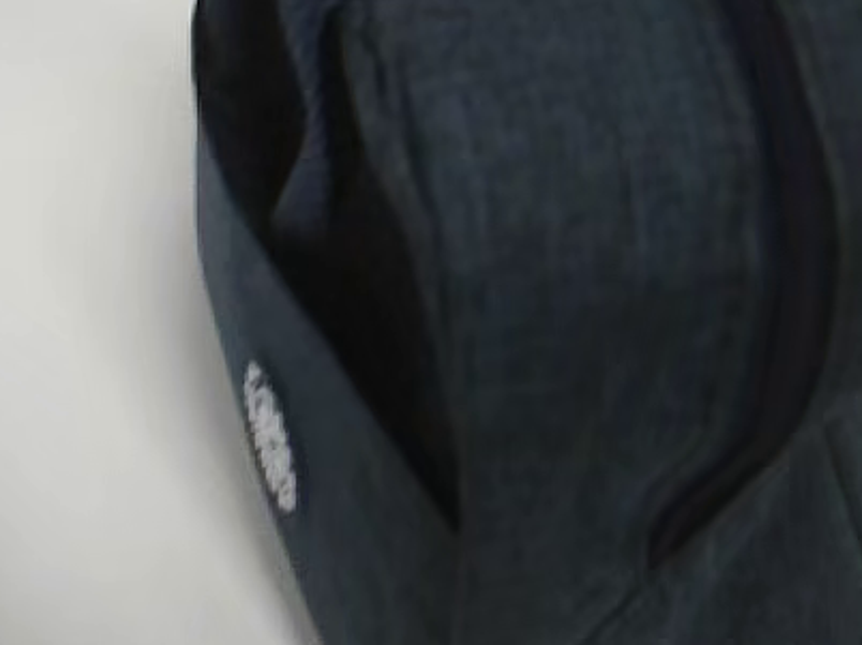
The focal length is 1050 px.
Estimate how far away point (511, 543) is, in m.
0.16
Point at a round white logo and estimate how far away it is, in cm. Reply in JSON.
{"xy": [260, 399], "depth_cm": 24.3}
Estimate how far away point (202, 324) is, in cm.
35.3
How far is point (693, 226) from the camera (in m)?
0.14
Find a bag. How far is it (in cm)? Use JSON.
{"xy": [612, 58], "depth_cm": 14.0}
